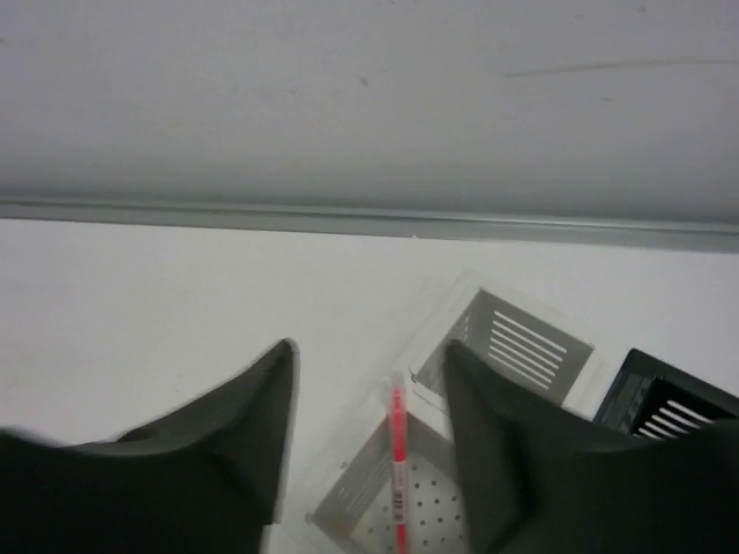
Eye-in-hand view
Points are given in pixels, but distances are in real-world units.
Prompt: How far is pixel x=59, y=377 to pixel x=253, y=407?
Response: 18.1 inches

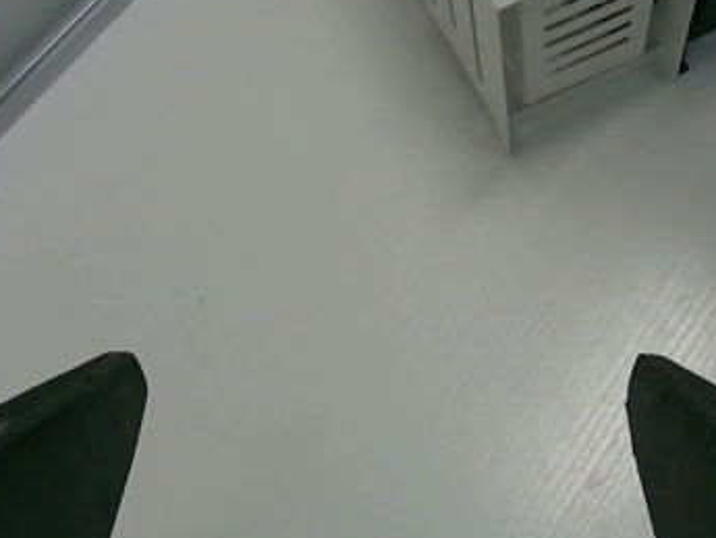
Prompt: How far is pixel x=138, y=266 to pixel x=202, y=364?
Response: 3.0 inches

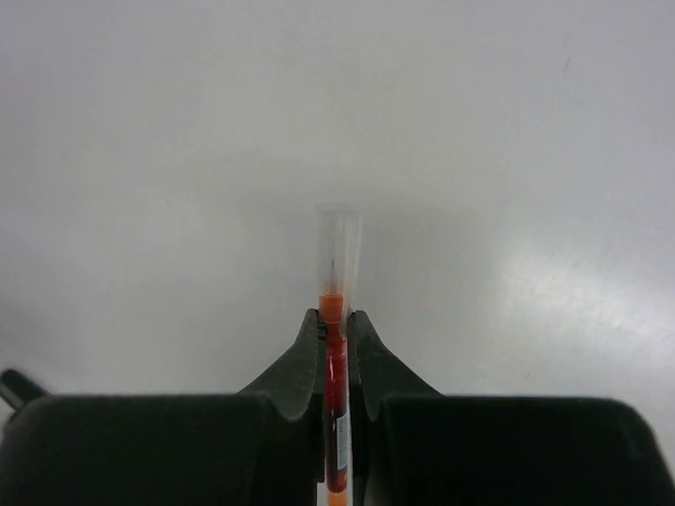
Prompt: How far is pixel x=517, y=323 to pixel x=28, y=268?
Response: 15.2 inches

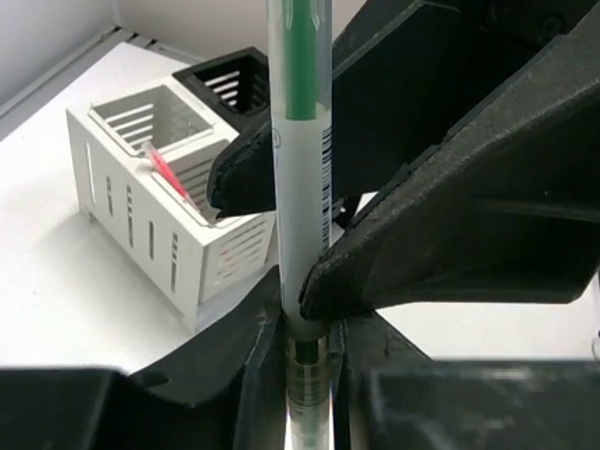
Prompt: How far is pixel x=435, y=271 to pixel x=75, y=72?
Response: 28.5 inches

